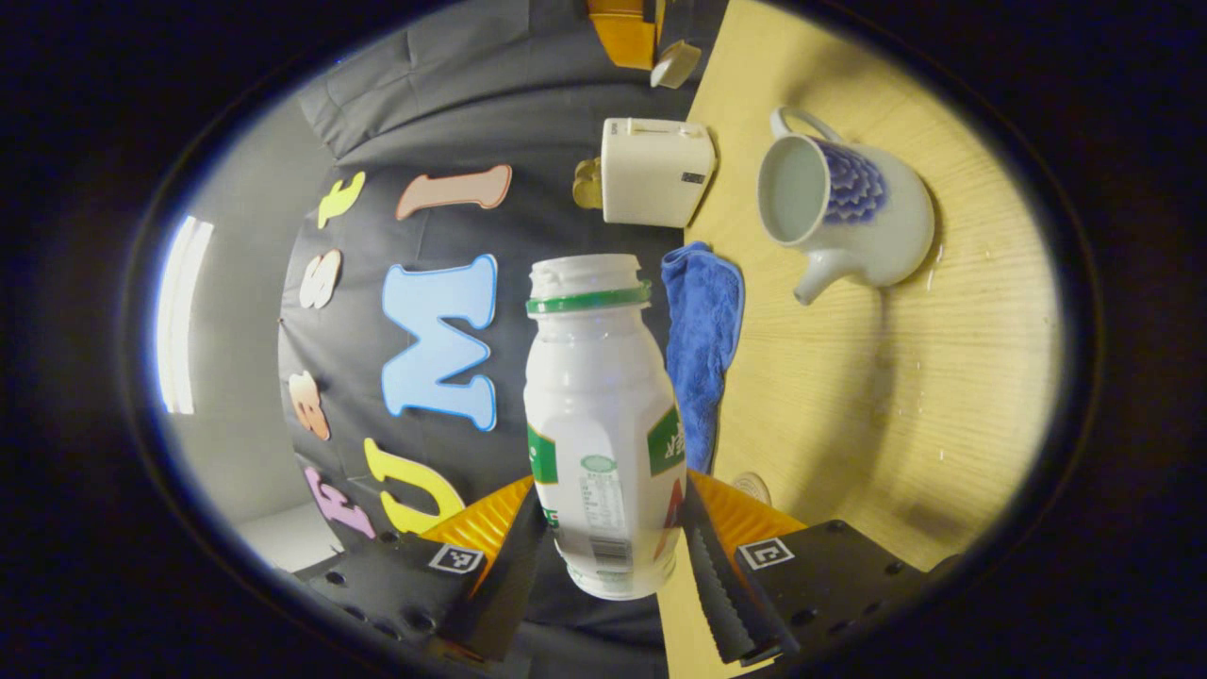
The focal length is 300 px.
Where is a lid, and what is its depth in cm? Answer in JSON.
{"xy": [588, 281], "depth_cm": 8.2}
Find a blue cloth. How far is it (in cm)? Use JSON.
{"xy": [705, 289], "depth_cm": 38.3}
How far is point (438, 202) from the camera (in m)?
0.569
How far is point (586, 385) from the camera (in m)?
0.083
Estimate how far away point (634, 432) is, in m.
0.082
